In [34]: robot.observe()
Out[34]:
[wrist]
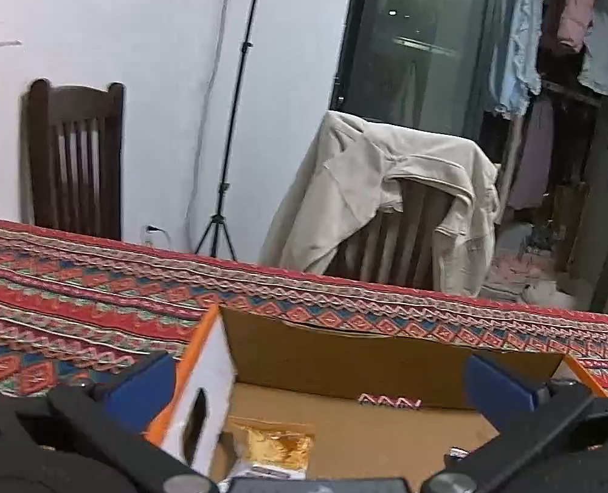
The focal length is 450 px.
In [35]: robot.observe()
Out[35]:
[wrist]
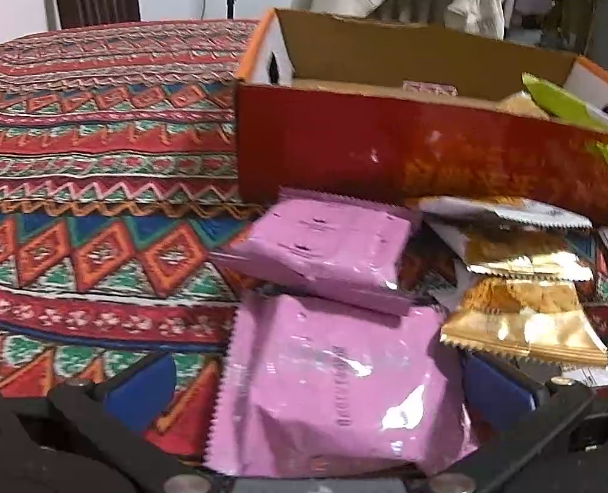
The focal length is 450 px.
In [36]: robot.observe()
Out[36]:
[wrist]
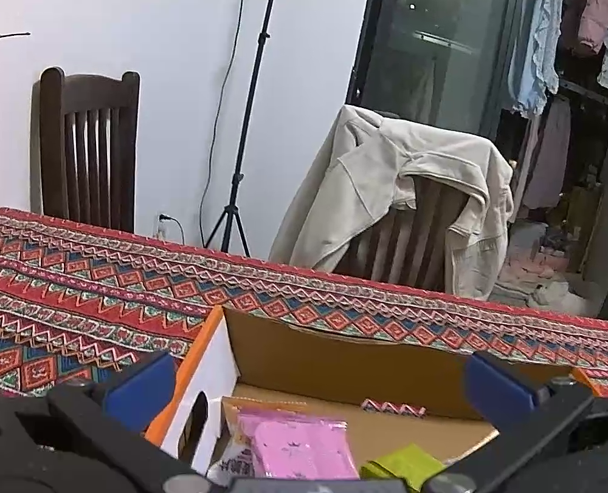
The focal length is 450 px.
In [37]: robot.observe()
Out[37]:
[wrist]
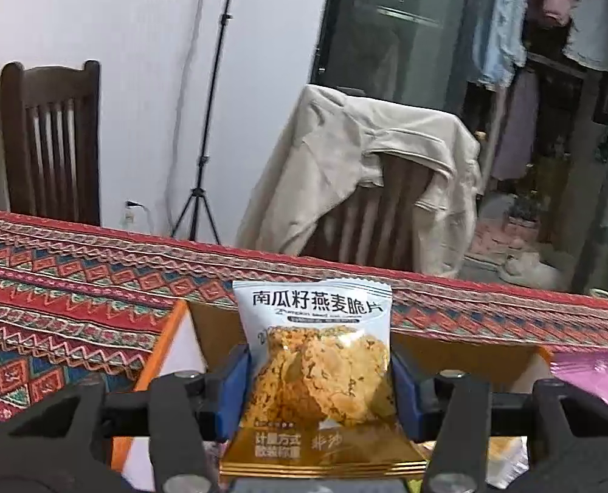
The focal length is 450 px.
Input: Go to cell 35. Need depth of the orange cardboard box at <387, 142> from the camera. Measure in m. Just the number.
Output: 0.23
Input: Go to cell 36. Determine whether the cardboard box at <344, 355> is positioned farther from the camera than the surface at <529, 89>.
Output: No
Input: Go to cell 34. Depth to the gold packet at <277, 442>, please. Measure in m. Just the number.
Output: 0.28
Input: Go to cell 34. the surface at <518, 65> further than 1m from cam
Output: Yes
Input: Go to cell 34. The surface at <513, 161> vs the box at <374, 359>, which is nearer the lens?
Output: box at <374, 359>
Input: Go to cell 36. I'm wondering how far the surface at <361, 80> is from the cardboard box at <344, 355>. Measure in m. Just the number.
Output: 1.69
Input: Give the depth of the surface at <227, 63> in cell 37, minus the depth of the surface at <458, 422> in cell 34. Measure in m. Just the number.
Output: 1.29
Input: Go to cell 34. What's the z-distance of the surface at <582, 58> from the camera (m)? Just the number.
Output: 2.51
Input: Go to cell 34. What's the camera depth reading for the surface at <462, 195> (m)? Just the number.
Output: 1.14
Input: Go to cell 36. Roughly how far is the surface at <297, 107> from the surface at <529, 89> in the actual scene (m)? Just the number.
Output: 1.43
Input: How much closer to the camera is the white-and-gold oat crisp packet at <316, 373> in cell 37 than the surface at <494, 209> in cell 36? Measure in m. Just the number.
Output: 1.00
